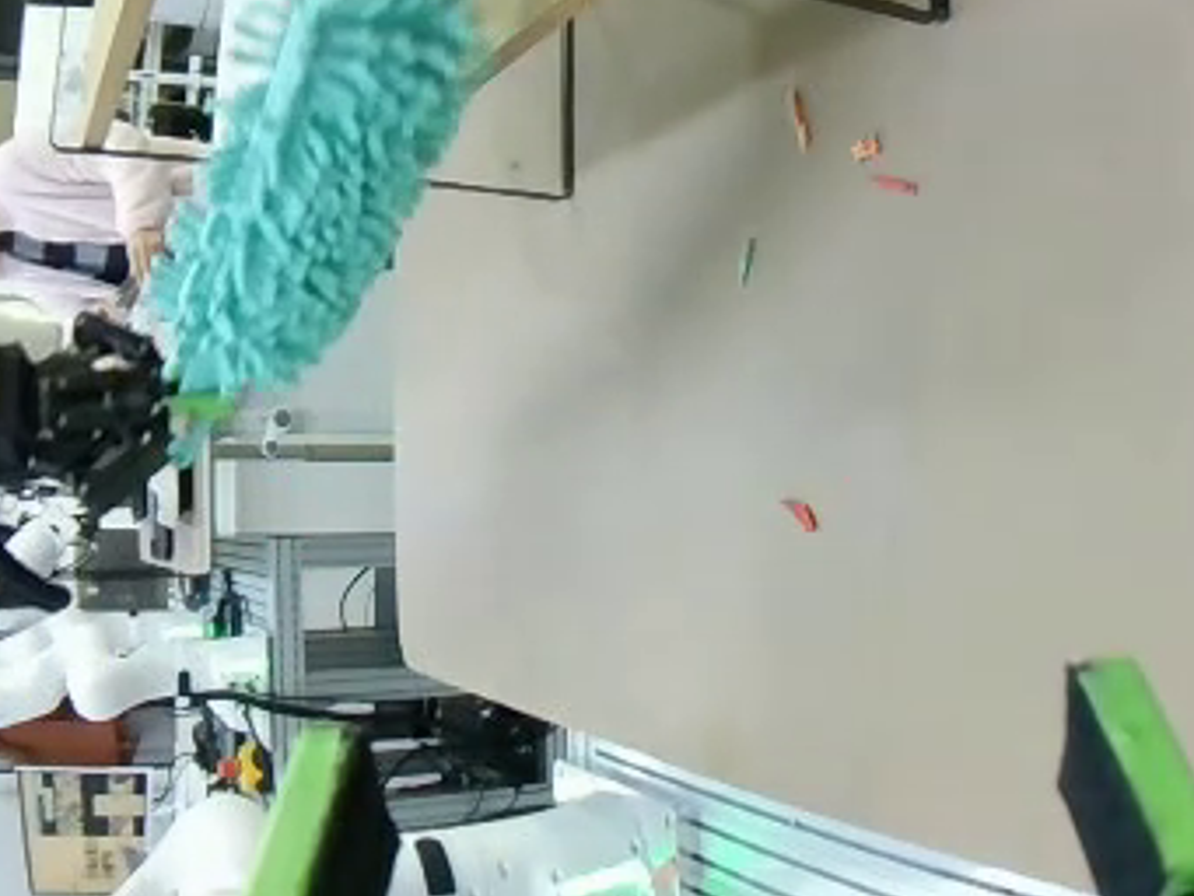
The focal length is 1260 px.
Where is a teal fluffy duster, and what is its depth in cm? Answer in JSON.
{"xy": [369, 54], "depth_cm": 53.0}
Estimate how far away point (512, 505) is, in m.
0.969
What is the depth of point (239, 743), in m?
2.442
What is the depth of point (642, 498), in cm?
79.4
